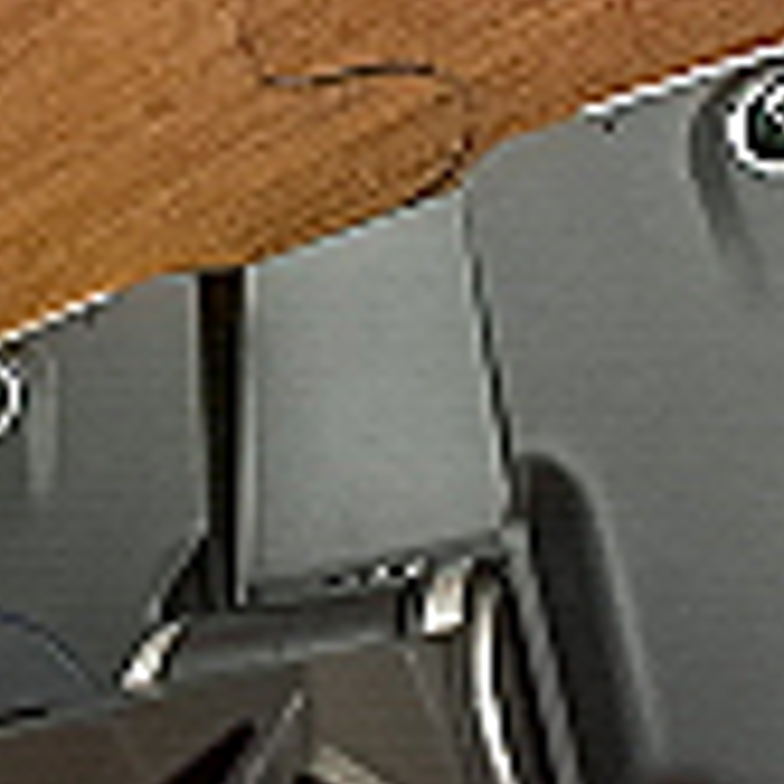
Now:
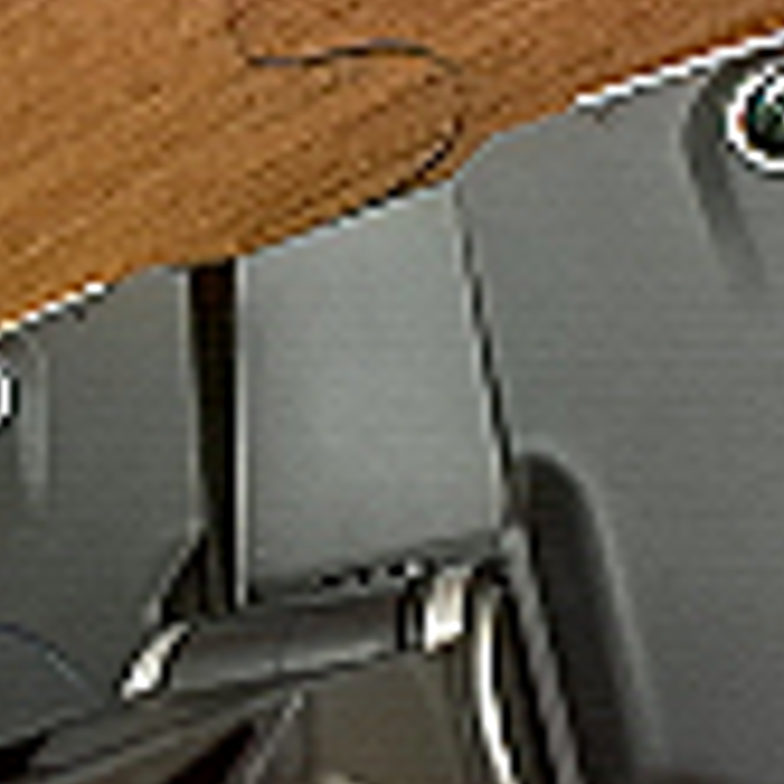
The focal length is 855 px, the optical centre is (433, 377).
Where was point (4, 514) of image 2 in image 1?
[10, 516]
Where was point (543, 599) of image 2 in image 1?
[542, 598]
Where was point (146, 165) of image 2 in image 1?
[158, 182]
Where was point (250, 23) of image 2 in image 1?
[265, 43]
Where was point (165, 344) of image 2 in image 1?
[173, 348]
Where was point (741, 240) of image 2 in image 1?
[744, 246]
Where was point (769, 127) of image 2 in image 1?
[770, 136]
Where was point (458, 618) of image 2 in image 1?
[457, 610]
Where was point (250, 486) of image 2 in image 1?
[254, 489]
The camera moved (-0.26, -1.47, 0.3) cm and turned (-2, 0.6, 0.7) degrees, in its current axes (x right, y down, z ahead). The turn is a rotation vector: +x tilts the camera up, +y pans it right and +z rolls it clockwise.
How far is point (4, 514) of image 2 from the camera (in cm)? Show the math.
Same point in image 1: (10, 516)
Lens distortion: small
Corrected for the turn = (10, 516) rotated by (2, -0.6, -0.7) degrees = (3, 491)
Shift in y = 491 - 514 = -23 px
Pixels from centre = 491 - 377 = 114 px
Depth = (focal length · move down - pixels from centre · move ahead) / shift = (855 · (-1.47) - 114 · 0.3) / (-23) = (-1256.85 - 34.2) / (-23) = -1291.05 / (-23) = 56.1 cm
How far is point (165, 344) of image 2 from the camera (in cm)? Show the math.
Same point in image 1: (173, 348)
Lens distortion: small
Corrected for the turn = (173, 348) rotated by (2, -0.6, -0.7) degrees = (162, 321)
Shift in y = 321 - 344 = -23 px
Pixels from centre = 321 - 377 = -56 px
Depth = (focal length · move down - pixels from centre · move ahead) / shift = (855 · (-1.47) - (-56) · 0.3) / (-23) = (-1256.85 - (-16.8)) / (-23) = -1240.05 / (-23) = 53.9 cm
